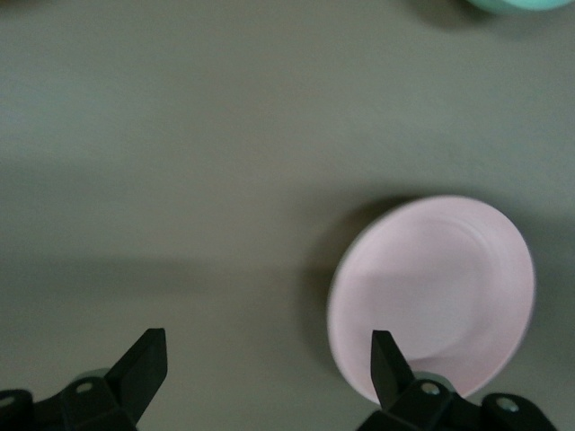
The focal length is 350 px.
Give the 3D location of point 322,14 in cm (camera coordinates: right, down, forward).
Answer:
(2.6, -16.6, 28.0)

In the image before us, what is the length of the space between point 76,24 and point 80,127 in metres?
0.07

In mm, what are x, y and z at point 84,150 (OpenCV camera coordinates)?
(-162, -54, 271)

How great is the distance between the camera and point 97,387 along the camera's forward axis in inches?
4.14

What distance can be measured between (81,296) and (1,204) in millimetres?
94

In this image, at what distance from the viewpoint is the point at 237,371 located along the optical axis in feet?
1.06

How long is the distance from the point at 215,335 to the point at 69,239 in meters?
0.15

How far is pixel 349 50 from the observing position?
11.32 inches

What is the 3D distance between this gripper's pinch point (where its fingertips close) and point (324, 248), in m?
0.16

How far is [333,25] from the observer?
0.28 meters

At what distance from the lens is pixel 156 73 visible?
0.883 ft

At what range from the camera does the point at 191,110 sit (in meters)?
0.28

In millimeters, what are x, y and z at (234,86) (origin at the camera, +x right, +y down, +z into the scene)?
(-45, -107, 279)

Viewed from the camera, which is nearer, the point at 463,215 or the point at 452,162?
the point at 463,215

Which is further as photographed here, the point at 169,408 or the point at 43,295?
the point at 169,408

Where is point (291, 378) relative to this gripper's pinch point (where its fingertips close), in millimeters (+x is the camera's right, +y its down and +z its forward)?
(11, 90, 168)

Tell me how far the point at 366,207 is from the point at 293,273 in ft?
0.29

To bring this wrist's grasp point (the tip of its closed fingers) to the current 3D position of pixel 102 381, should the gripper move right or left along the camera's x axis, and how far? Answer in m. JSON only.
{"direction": "left", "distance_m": 0.049}

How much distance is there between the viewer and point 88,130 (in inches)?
10.60

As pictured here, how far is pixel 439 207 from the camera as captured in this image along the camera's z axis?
28.6 centimetres

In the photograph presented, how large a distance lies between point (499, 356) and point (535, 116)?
0.722ft

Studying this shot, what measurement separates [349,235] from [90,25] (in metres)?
0.26

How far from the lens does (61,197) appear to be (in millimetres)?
275

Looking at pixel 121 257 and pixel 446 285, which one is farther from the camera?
pixel 446 285

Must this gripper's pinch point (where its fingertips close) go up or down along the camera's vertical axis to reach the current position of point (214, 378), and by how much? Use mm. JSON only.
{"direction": "down", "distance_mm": 85}
